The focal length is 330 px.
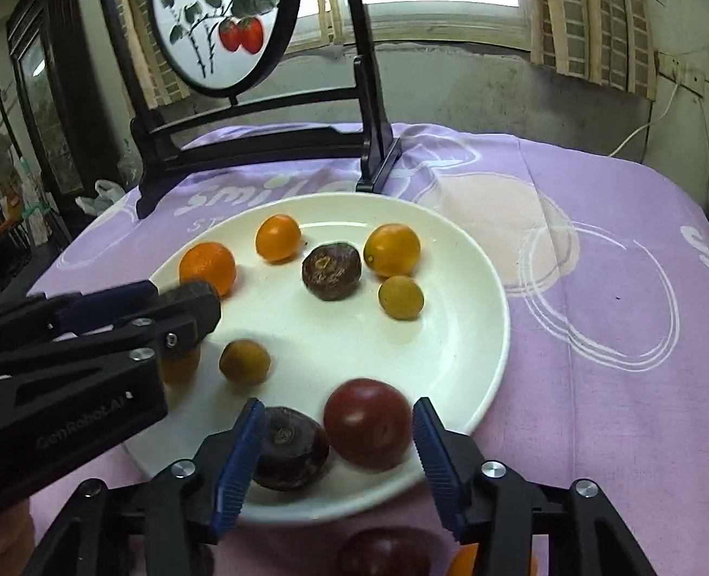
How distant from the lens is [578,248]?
0.228 m

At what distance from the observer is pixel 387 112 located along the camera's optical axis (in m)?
0.893

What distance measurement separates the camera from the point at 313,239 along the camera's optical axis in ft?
0.910

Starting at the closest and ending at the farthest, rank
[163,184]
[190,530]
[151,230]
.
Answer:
1. [190,530]
2. [151,230]
3. [163,184]

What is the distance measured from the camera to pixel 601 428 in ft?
0.438

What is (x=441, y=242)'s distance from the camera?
0.232m

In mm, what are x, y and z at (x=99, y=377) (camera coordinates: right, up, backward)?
(-58, -19, -58)

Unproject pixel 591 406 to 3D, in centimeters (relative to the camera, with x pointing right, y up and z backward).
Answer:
(13.4, -6.2, -14.4)

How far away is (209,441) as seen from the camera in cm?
8.3

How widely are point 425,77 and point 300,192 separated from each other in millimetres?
700

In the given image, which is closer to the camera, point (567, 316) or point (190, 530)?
point (190, 530)

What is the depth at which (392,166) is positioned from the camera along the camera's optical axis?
37.4 centimetres

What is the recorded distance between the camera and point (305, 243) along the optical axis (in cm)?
27.8

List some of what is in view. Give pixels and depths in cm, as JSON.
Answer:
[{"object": "blurred dark red plum", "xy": [368, 423], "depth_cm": 12.5}]

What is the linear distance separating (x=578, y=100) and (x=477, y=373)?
936 millimetres

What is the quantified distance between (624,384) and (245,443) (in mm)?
204

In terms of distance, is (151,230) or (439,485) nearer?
(439,485)

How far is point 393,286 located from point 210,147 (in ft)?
1.179
